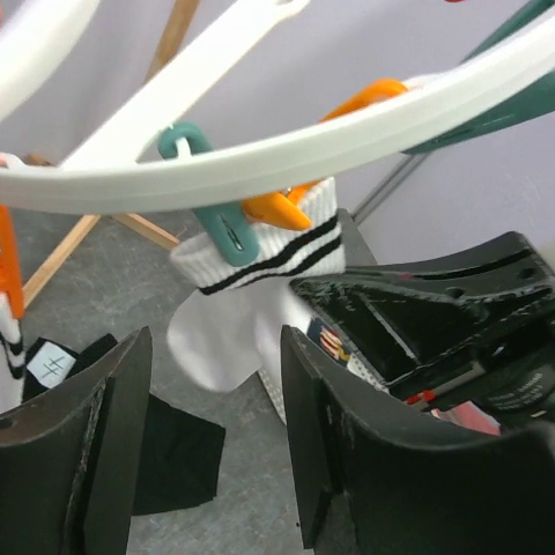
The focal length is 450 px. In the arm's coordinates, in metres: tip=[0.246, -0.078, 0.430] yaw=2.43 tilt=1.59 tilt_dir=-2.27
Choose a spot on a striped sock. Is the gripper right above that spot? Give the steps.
Striped sock: at (238, 334)
Where the gripper would land: (36, 552)
Offset right in the image ≈ 0.053 m
Offset up in the image ≈ 0.067 m
Image right, in the arm's axes = (cos(yaw), sin(yaw)) = (cos(2.43), sin(2.43)) = (-0.757, 0.653)
Image up, in the arm's axes = (-sin(yaw), cos(yaw)) = (-0.653, -0.757)
Move = offset right × image right + offset up × image up = 0.053 × (-0.757, 0.653) + 0.067 × (-0.653, -0.757) = (-0.084, -0.016) m
Target = tip + move = (0.246, -0.078) + (-0.084, -0.016) = (0.162, -0.094) m
Length of the move = √((-0.084)² + (-0.016)²) = 0.086 m
Lined up (within 0.02 m)? 0.086 ≥ 0.02, so no
